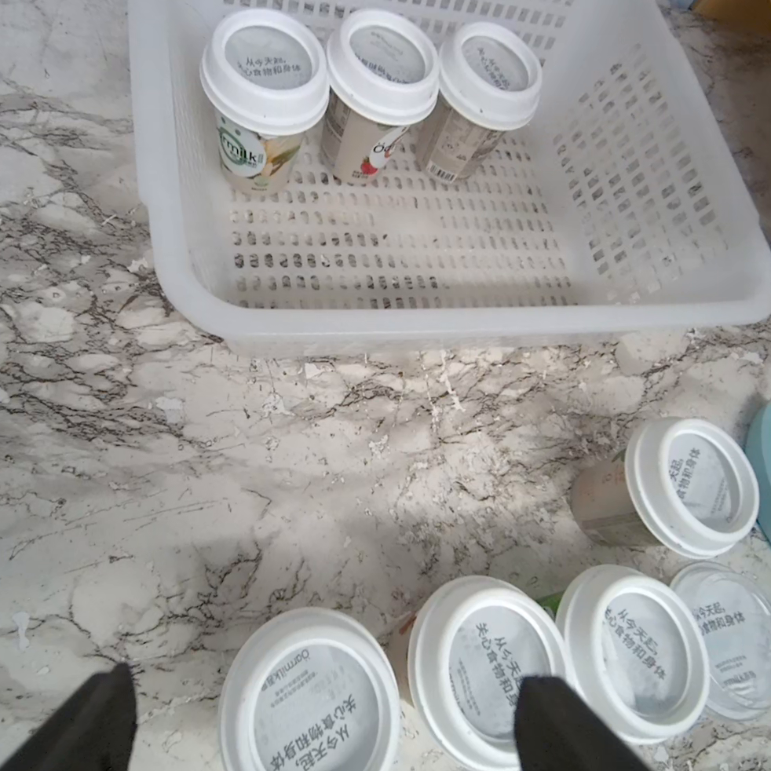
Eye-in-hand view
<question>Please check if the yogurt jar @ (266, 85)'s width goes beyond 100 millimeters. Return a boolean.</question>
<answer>false</answer>
